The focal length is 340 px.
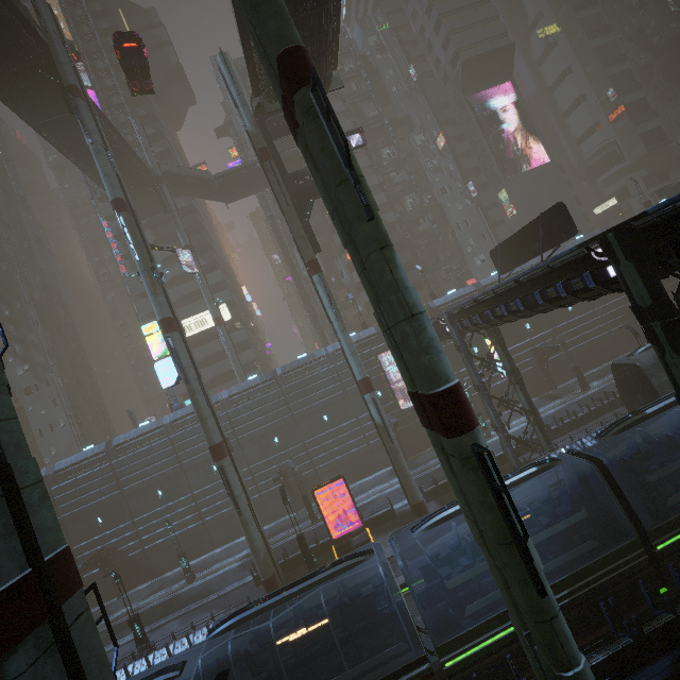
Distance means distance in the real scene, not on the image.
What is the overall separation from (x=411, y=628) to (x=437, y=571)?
96.9 inches

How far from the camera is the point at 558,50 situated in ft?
211

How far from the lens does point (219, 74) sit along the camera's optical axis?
163ft

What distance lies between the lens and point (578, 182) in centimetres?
7062

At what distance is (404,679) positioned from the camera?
10711mm

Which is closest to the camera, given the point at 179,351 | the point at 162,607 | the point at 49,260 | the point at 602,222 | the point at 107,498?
the point at 179,351

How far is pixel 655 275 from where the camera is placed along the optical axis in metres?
9.72

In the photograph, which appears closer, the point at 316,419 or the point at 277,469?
the point at 277,469

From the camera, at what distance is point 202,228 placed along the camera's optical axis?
5016 centimetres

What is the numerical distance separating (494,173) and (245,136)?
3772 centimetres

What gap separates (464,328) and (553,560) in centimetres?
1325

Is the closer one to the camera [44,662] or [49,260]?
[44,662]

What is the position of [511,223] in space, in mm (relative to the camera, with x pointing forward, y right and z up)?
(53375, 26938, 18264)

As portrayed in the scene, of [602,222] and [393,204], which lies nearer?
[393,204]

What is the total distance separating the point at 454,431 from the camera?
7.64 metres

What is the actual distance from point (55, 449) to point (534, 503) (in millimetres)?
57076

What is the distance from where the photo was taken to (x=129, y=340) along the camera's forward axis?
72562 mm

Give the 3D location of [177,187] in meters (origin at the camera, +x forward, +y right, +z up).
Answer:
(44.44, -21.18, 19.93)

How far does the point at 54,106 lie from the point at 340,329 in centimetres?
3111

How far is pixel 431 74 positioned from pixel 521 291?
59261 millimetres

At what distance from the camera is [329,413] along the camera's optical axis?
3550cm

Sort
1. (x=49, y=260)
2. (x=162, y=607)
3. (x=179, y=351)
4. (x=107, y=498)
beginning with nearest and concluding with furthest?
(x=179, y=351)
(x=162, y=607)
(x=107, y=498)
(x=49, y=260)

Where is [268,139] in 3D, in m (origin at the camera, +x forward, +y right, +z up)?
(25.88, -5.46, 15.24)
